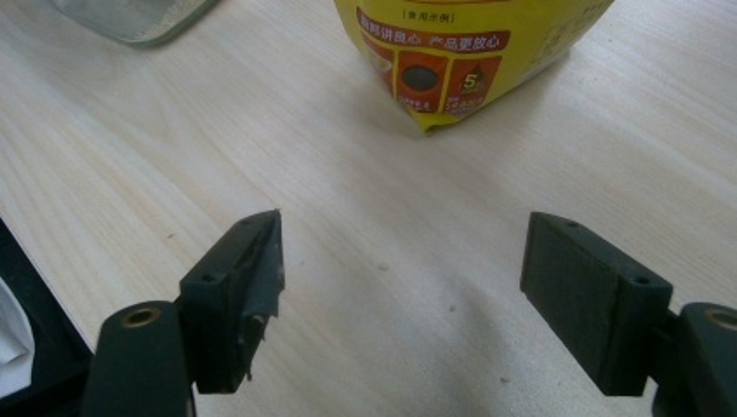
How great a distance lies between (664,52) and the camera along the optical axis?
17.9cm

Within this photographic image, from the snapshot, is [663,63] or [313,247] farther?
[663,63]

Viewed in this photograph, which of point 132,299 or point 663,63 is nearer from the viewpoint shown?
point 132,299

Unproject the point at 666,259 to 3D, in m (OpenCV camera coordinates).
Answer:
(0.105, 0.018, 0.132)

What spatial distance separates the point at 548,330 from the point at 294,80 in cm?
14.1

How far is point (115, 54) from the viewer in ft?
0.580

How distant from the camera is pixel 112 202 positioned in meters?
0.141

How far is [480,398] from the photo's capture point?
11.2 cm

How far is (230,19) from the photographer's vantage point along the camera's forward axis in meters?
0.188

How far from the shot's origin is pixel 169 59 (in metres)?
0.175

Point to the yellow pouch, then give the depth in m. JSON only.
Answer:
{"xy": [461, 59], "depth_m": 0.124}

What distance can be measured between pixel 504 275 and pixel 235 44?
15.8 cm

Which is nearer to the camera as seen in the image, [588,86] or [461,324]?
[461,324]

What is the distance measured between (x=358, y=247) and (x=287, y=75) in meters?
0.089

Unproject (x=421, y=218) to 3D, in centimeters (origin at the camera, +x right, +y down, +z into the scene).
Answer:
(2.0, 0.4, 13.9)

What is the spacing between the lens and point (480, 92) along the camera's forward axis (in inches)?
5.43

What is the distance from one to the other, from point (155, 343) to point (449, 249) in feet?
0.325

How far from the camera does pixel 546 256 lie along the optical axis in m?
0.089
